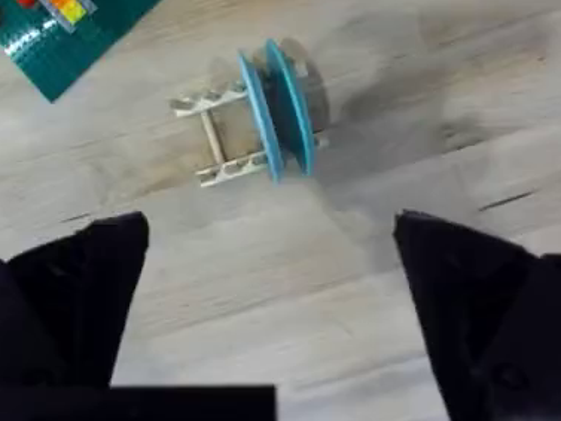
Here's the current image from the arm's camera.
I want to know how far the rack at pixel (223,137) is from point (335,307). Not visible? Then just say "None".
Looks like 19 centimetres.

